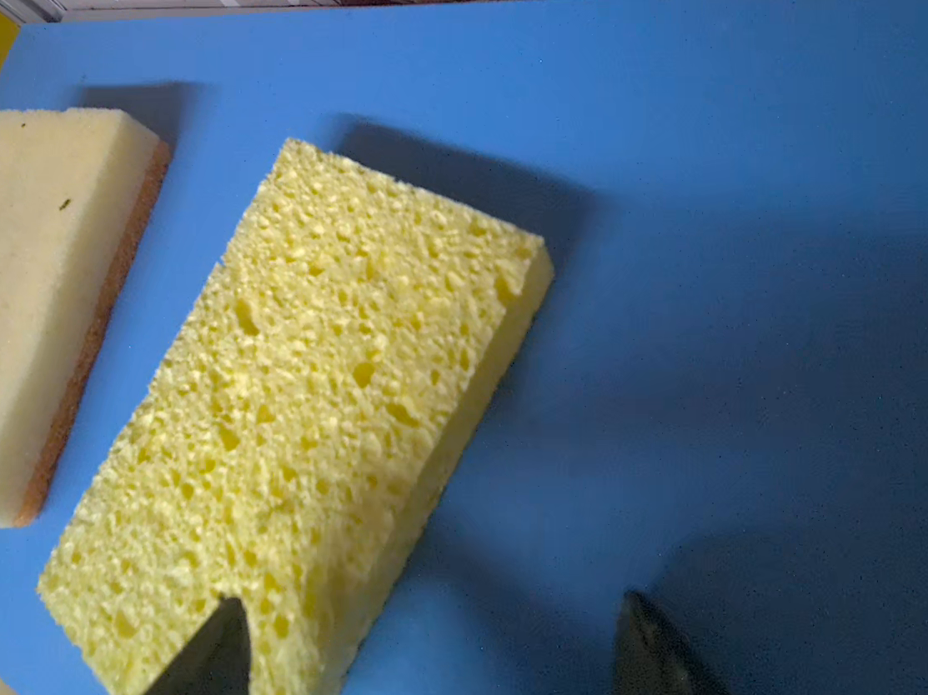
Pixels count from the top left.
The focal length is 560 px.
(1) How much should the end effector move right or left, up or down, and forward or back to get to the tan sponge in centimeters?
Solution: left: 12.2, up: 1.0 and forward: 8.3
